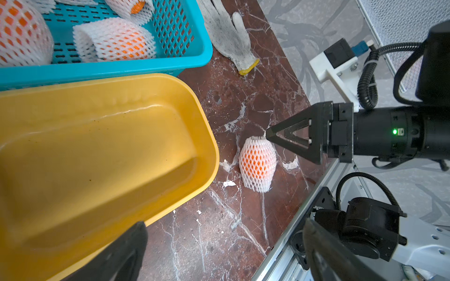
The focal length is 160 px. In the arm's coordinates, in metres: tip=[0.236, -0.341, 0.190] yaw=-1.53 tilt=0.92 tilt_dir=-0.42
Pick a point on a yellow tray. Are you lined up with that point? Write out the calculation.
Yellow tray: at (110, 151)
Spot straight below the gripper: (165, 210)
Error right in the picture ~ -0.084 m
Error up in the picture ~ 0.075 m
Picture right, in the arm's axes = (cos(yaw), sin(yaw)) = (cos(-1.53), sin(-1.53)) = (0.041, -0.999)
Picture up, in the arm's axes = (-sin(yaw), cos(yaw)) = (0.999, 0.041)
Move = error right * picture right + error up * picture up = -0.084 * (0.041, -0.999) + 0.075 * (0.999, 0.041) = (0.071, 0.087) m
Target = tip + move = (0.236, -0.341) + (0.071, 0.087) = (0.307, -0.254) m
Length of the move = sqrt(0.071**2 + 0.087**2) = 0.112 m
Lined up (within 0.02 m)? 0.112 >= 0.02, so no
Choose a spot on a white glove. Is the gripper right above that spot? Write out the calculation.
White glove: at (230, 39)
Spot straight below the gripper: (165, 210)
Error right in the picture ~ 0.112 m
Error up in the picture ~ 0.368 m
Picture right, in the arm's axes = (cos(yaw), sin(yaw)) = (cos(-1.53), sin(-1.53)) = (0.041, -0.999)
Picture up, in the arm's axes = (-sin(yaw), cos(yaw)) = (0.999, 0.041)
Move = error right * picture right + error up * picture up = 0.112 * (0.041, -0.999) + 0.368 * (0.999, 0.041) = (0.372, -0.097) m
Target = tip + move = (0.236, -0.341) + (0.372, -0.097) = (0.608, -0.438) m
Length of the move = sqrt(0.372**2 + (-0.097)**2) = 0.384 m
Lined up (within 0.02 m)? 0.384 >= 0.02, so no
